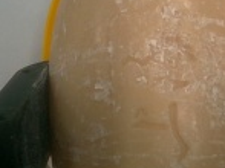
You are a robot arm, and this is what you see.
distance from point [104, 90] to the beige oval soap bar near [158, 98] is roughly 0.4 inches
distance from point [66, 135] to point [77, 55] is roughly 0.7 inches
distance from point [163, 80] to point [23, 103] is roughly 1.2 inches
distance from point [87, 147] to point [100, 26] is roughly 1.0 inches
